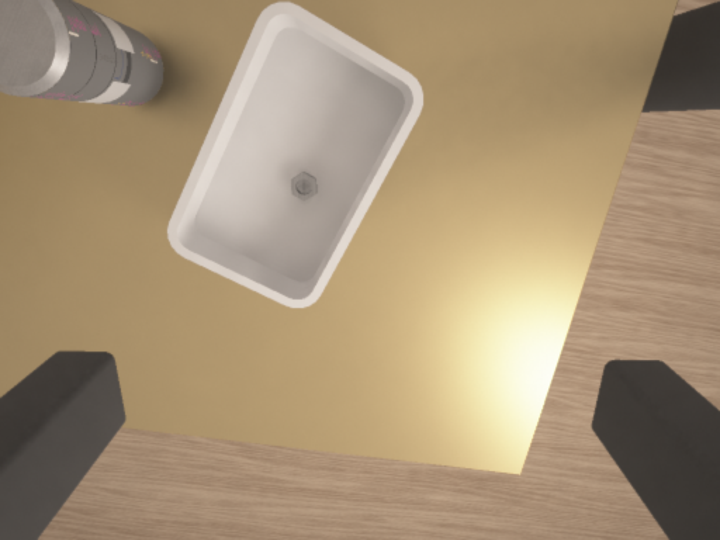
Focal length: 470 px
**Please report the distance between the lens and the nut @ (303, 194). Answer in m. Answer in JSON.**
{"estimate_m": 0.365}

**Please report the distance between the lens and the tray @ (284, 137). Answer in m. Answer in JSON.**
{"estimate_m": 0.360}

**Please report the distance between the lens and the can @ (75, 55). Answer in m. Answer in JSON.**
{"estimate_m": 0.228}

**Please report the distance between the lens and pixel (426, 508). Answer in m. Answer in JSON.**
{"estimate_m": 1.321}

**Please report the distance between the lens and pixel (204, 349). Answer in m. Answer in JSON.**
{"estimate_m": 0.414}

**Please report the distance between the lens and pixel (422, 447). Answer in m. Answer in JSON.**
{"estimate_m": 0.455}

